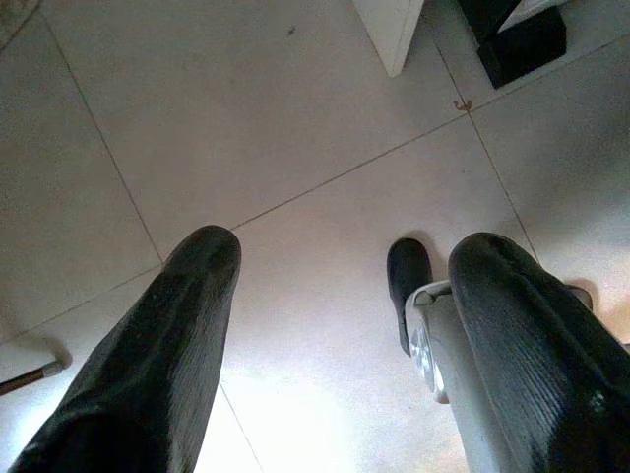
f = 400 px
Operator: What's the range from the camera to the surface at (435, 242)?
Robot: About 63.9 cm.
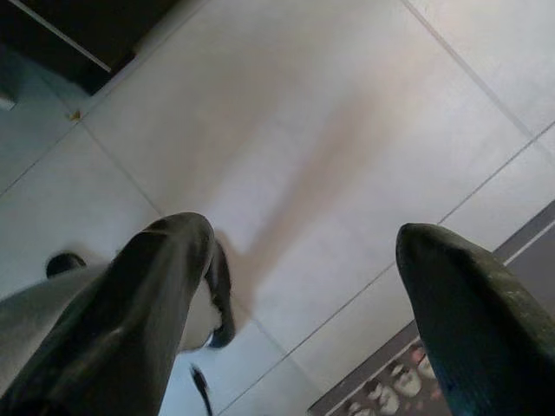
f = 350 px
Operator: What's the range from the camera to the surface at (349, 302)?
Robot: About 61.9 cm.
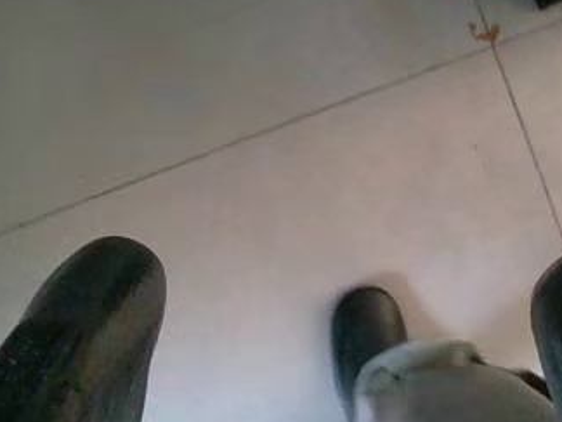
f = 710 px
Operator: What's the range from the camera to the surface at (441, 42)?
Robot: About 63.5 cm.
